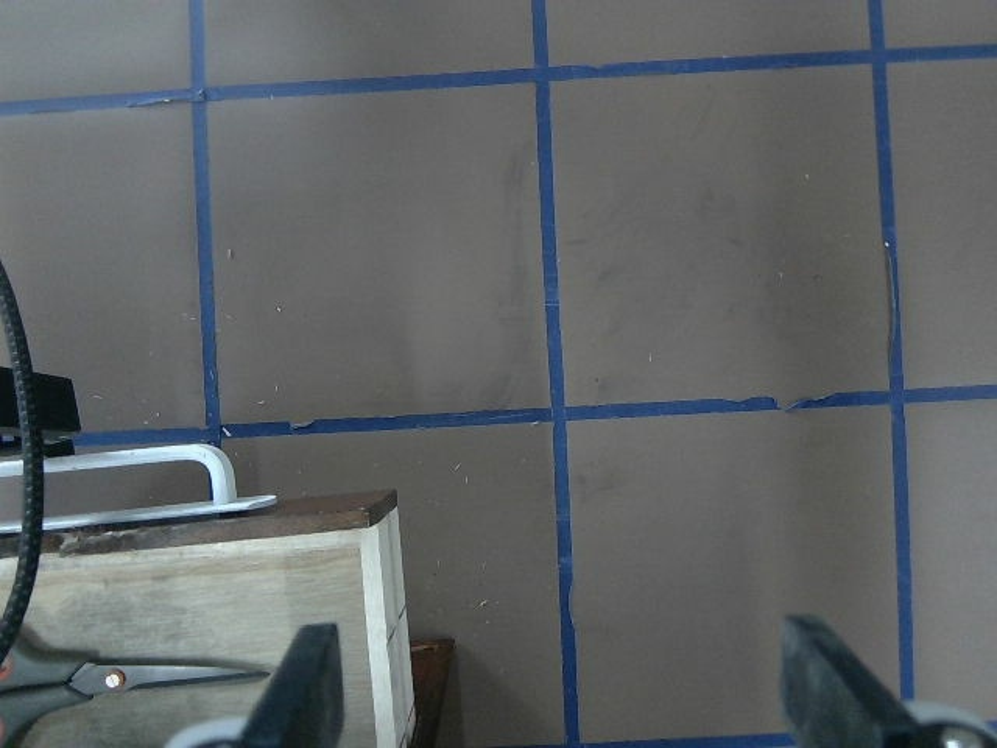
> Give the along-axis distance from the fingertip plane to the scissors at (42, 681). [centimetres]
Roughly 18.7 cm
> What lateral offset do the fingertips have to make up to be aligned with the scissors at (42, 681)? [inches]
9.6 in to the left
